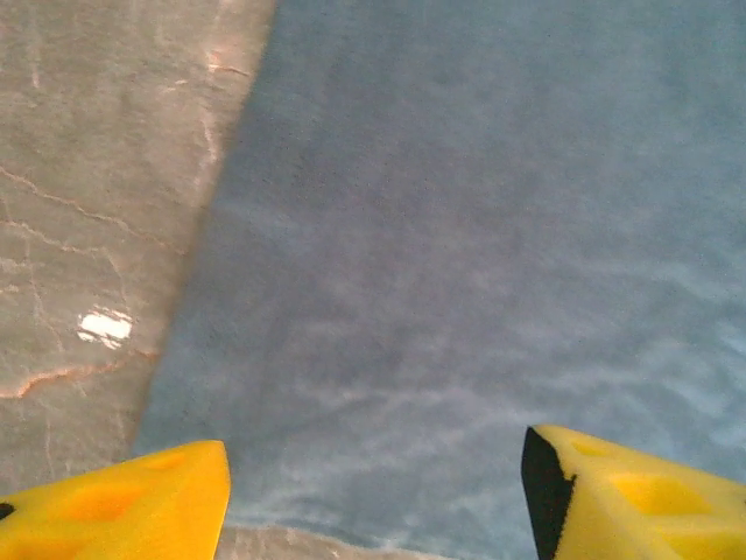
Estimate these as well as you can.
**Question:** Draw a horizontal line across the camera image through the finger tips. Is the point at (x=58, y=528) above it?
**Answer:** No.

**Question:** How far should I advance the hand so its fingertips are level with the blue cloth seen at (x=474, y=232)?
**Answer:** 0.064m.

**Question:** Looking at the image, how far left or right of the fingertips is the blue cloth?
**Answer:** Right by 0.031m.

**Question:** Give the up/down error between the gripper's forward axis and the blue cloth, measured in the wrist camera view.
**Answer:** Up by 0.024m.

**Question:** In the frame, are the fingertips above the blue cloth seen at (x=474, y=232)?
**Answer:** No.

